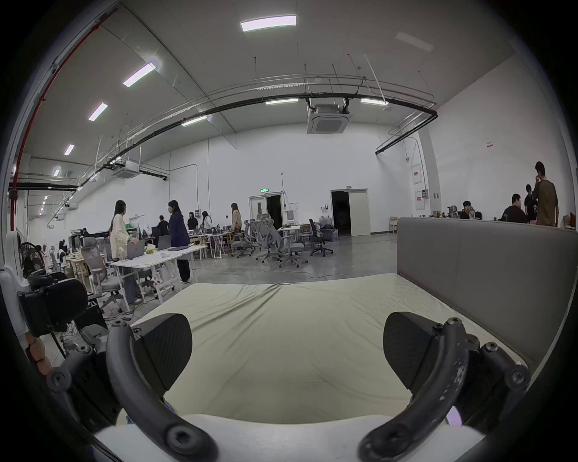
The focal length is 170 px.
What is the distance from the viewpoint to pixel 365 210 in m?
6.467

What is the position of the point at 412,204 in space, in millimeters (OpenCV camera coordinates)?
(5068, -1127, 5803)

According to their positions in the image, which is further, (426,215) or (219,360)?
(426,215)

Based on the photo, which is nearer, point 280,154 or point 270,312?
point 270,312

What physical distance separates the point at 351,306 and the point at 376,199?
644.5cm

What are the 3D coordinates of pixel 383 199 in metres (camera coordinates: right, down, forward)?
(3.827, -1.283, 6.198)

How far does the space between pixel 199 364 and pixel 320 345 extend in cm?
54.4

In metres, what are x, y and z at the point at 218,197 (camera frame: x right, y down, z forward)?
(-3.179, -1.543, 7.177)

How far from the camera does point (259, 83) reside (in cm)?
371.5

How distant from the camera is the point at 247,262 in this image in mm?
4435

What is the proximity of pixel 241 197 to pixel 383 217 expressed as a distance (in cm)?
606.0

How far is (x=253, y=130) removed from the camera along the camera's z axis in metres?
6.943

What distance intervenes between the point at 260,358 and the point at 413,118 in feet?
29.995

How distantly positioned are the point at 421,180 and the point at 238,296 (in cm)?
776.9

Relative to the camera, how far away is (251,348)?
66.2 cm

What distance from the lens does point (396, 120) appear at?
5417 mm

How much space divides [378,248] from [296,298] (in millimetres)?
4178

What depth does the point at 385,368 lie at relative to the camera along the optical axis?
43.6 centimetres

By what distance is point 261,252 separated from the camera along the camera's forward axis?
18.663ft

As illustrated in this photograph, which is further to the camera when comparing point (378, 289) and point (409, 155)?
point (409, 155)

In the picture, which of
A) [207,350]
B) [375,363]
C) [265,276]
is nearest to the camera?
[375,363]

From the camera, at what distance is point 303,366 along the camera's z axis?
0.537 m

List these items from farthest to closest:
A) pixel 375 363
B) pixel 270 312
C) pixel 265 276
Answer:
1. pixel 265 276
2. pixel 270 312
3. pixel 375 363
